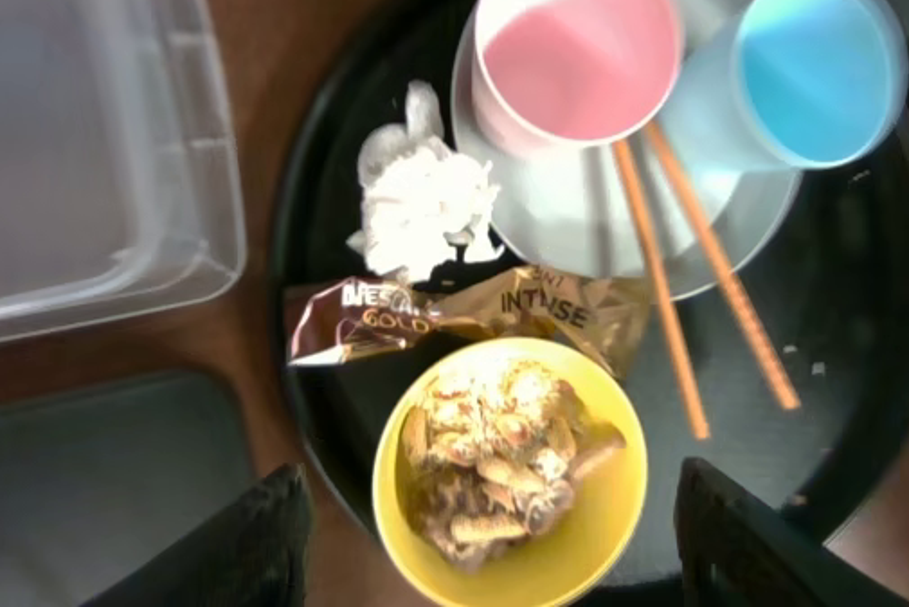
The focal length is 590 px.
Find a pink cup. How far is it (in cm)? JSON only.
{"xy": [578, 33], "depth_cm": 23.9}
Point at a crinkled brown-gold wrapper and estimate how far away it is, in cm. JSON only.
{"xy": [366, 317], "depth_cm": 25.5}
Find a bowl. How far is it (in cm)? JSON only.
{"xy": [551, 570], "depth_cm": 26.4}
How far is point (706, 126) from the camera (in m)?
0.258
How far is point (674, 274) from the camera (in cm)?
30.3
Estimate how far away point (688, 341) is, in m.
0.316
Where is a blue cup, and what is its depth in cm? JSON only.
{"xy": [787, 101], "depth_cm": 27.1}
